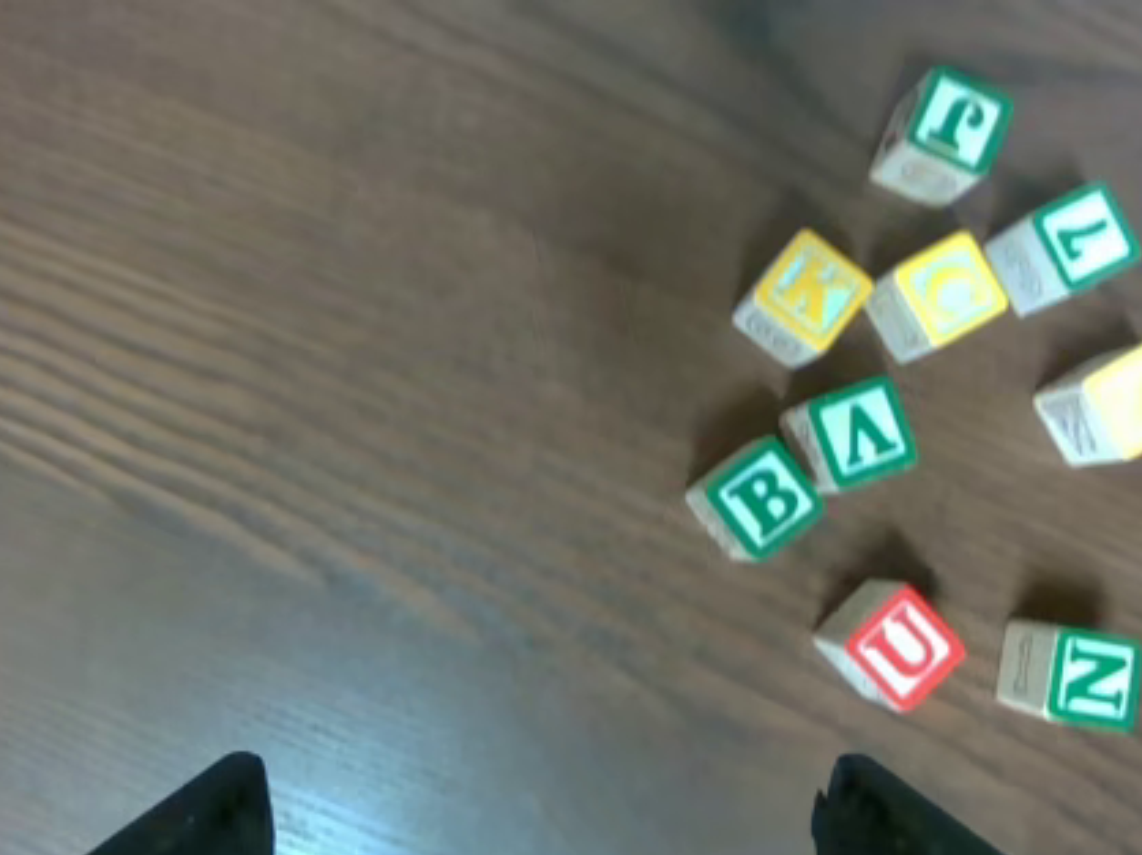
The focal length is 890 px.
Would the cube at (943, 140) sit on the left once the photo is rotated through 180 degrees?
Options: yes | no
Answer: yes
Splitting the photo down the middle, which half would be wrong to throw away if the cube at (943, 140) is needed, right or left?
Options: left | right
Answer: right
